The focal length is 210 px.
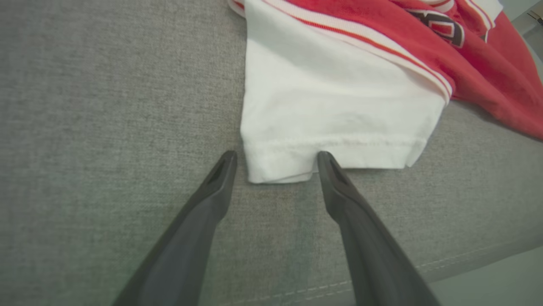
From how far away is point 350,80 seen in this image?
0.409 ft

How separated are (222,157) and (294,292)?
0.074 meters

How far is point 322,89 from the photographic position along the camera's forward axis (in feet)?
0.393

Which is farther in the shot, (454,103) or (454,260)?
(454,103)

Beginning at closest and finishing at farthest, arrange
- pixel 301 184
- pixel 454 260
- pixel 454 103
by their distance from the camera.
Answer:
pixel 301 184 < pixel 454 260 < pixel 454 103

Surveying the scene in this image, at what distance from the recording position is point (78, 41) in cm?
8.9

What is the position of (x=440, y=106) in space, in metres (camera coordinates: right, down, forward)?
(0.106, -0.025, 0.126)

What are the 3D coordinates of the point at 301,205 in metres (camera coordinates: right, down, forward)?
(0.016, 0.030, 0.106)

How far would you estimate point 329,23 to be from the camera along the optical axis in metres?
0.128

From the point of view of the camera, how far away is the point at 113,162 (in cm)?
8.4

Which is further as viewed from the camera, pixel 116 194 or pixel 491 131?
pixel 491 131

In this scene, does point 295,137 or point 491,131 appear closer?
point 295,137

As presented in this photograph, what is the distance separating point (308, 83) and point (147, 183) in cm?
9.6

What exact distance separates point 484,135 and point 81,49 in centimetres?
28.1

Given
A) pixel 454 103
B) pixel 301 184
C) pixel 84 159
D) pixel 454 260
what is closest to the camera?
pixel 84 159

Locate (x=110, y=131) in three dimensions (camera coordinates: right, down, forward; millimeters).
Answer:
(-68, -6, 86)

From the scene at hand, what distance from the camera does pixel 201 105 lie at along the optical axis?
100 mm

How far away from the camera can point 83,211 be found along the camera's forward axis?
78 millimetres

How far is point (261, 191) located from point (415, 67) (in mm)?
124

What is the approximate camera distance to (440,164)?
0.469ft

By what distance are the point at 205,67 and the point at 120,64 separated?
0.038 meters

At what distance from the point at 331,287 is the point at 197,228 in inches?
3.21

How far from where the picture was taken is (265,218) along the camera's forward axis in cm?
10.0
